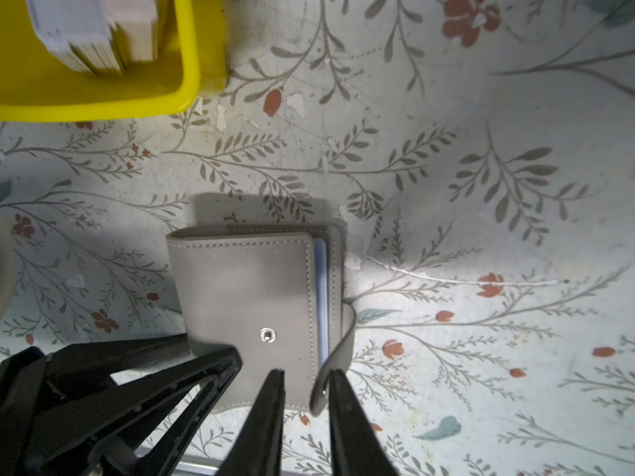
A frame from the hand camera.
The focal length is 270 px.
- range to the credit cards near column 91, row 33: 3 inches
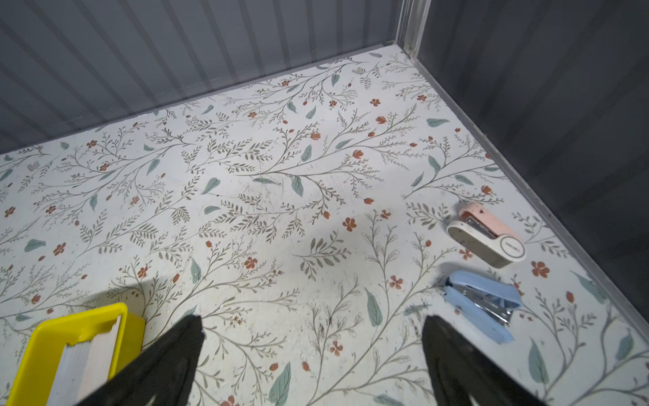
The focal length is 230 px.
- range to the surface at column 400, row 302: 9 inches
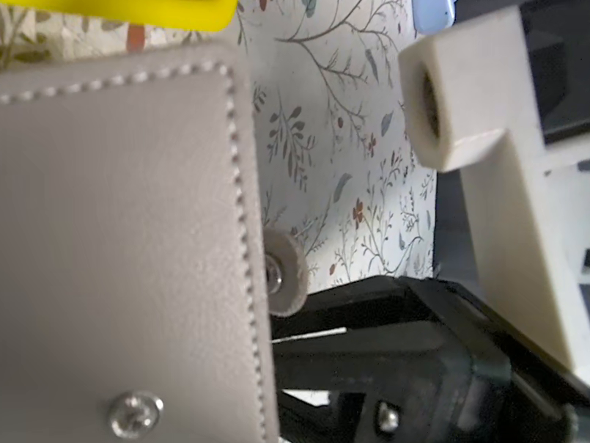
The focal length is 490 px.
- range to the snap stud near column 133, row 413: 3 inches
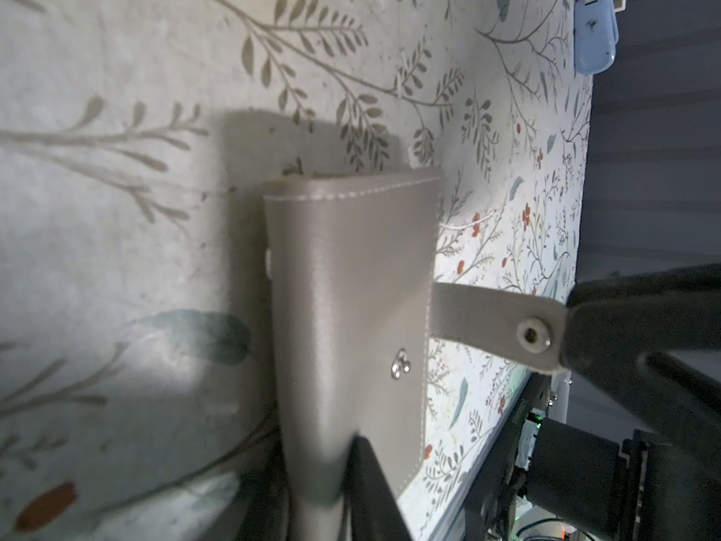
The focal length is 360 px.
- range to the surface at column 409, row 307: 4 inches
